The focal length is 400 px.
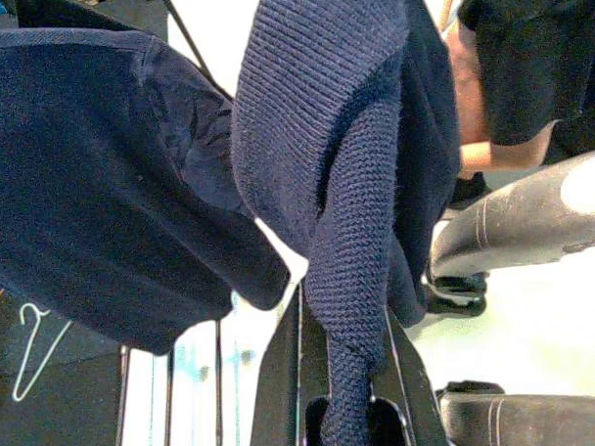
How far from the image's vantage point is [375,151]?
6.9 cm

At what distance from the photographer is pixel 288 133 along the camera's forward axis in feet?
0.260

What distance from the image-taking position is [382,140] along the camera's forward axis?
69 mm

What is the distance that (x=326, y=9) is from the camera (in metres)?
0.068

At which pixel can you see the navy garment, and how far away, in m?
(331, 187), 0.072 m

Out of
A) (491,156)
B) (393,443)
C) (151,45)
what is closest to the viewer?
(393,443)

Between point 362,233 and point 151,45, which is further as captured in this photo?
point 151,45

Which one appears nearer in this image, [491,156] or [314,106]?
[314,106]

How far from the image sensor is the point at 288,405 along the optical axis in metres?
0.063

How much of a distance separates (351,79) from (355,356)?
0.048 metres

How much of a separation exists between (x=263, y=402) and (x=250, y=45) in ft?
0.210

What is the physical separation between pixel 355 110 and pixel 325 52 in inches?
0.44

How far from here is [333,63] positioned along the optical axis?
69mm

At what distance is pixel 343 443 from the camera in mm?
63

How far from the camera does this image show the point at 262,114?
82 mm

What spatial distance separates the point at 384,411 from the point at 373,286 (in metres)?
0.020

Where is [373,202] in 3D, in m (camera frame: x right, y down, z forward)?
(0.013, -0.003, 0.068)

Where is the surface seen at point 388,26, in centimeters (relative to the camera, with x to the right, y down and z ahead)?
(1.5, -3.3, 6.8)
